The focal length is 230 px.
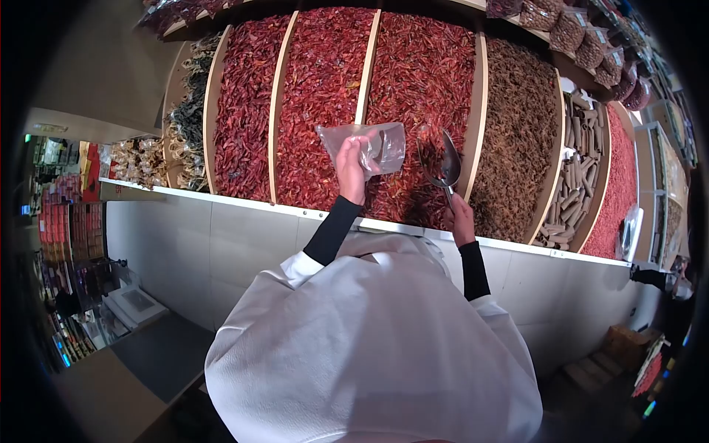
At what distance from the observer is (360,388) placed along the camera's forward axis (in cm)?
16.6

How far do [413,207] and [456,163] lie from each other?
205mm

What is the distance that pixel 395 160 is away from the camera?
19.16 inches

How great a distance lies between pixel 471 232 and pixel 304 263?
365 millimetres

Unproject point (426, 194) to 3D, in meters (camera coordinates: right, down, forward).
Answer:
(0.195, -0.077, 0.641)

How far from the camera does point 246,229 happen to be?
5.042 feet

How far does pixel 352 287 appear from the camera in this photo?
323 mm

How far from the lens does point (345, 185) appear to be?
38.6 cm

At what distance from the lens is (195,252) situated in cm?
181.6

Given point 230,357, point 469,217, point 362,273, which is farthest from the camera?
point 469,217

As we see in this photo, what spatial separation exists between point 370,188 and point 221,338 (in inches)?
20.33

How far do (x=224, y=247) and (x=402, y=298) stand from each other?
1784mm

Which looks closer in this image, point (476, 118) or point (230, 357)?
point (230, 357)

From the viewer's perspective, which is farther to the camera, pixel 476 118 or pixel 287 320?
pixel 476 118

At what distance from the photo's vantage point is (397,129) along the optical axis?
471 mm

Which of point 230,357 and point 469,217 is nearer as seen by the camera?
point 230,357

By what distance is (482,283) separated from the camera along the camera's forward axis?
0.454 m

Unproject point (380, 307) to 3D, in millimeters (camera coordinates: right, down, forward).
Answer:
(26, 112, 280)

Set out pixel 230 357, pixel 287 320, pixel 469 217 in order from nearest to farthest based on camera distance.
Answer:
pixel 230 357
pixel 287 320
pixel 469 217

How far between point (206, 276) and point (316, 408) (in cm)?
219.0

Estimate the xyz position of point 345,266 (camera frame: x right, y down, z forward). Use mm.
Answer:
(-25, 78, 384)

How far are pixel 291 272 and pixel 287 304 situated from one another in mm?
119

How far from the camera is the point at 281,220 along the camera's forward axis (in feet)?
4.694
